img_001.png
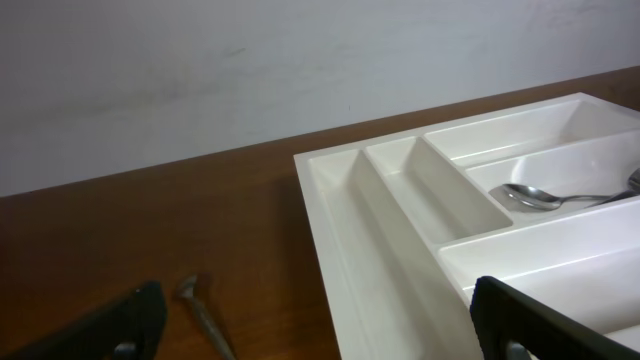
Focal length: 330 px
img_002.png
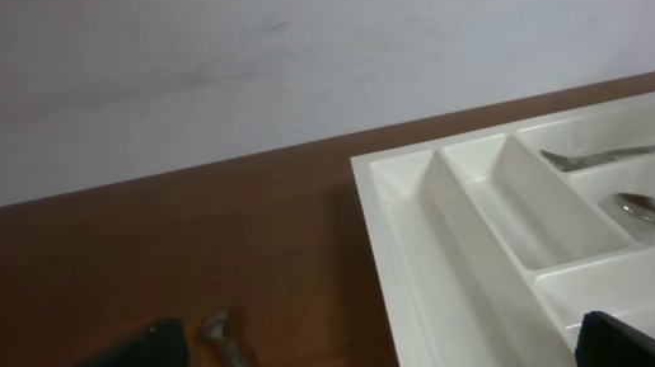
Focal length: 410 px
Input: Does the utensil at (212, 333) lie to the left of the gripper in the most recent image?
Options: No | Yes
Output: Yes
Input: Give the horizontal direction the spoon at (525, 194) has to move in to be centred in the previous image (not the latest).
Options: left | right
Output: left
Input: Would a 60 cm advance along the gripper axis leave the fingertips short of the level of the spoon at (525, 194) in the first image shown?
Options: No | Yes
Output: No
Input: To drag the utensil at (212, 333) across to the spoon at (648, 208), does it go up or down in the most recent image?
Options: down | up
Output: up
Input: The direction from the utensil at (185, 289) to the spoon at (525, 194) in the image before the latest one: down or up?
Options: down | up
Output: up
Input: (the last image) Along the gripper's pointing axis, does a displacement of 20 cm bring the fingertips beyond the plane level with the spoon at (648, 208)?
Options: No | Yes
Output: No
